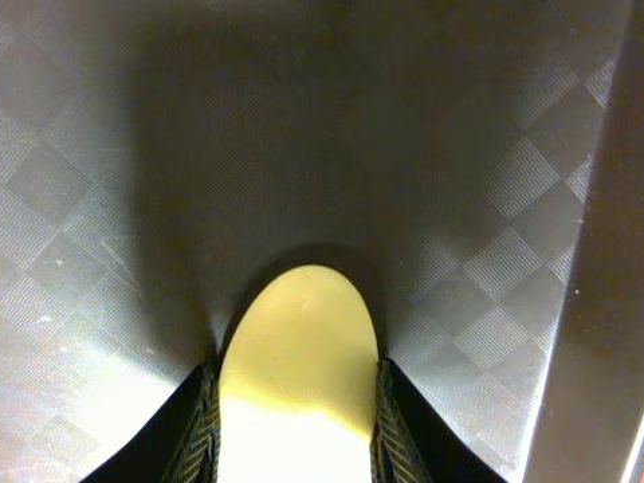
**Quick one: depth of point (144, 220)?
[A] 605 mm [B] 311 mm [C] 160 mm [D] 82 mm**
[D]

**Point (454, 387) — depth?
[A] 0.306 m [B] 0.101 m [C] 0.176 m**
[B]

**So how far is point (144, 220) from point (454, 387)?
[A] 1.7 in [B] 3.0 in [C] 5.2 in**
[B]

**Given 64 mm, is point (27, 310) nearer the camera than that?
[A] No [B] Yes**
[A]

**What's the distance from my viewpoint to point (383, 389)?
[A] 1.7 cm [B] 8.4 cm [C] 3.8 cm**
[B]

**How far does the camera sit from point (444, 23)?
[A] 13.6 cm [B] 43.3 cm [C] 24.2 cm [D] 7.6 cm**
[D]

